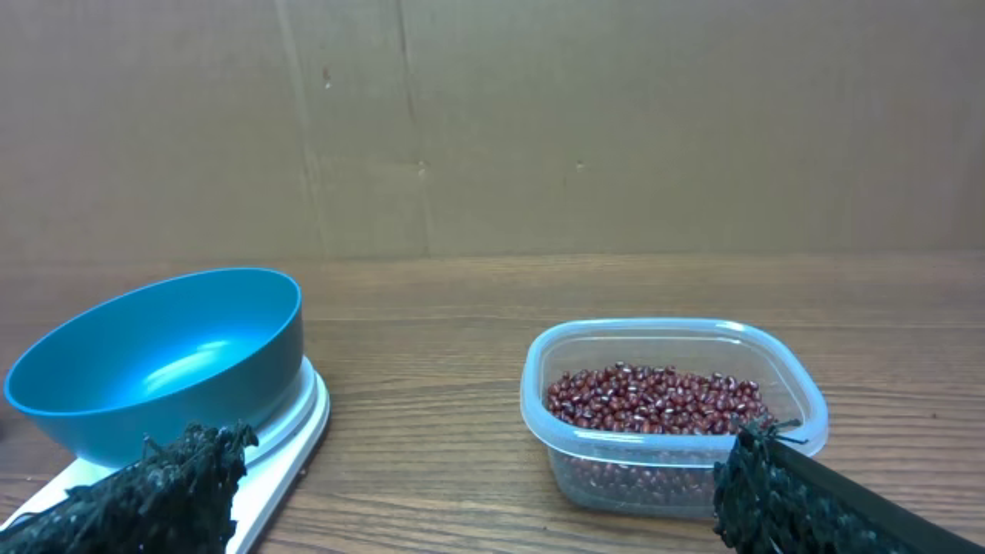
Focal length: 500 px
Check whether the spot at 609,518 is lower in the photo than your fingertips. Yes
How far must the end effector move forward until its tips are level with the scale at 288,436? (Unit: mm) 181
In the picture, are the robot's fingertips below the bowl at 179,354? Yes
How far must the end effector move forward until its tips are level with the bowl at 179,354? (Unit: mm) 252
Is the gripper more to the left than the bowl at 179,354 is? No
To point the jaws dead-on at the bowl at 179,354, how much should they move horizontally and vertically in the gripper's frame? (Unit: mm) 242 left, 146 down
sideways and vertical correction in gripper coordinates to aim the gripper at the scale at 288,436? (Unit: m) 0.133 left, 0.162 down
